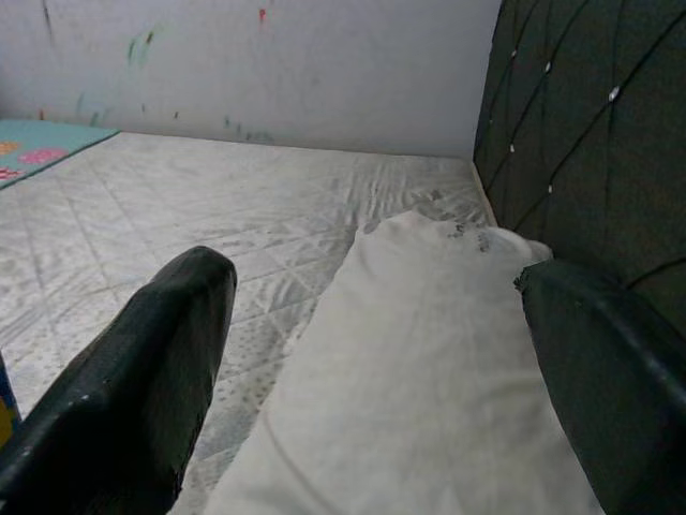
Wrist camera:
For the pillow at column 418, row 322 versus the surface at column 479, row 158, the deeper object is the surface at column 479, row 158.
Of the two, the surface at column 175, row 468 and the surface at column 307, row 192, the one nearest the camera is the surface at column 175, row 468.
The surface at column 564, row 388 lies at roughly 3 in from the camera.
The depth of the surface at column 312, row 253 is 34 in.
The estimated depth of the surface at column 586, row 207 from the camera is 23 in.
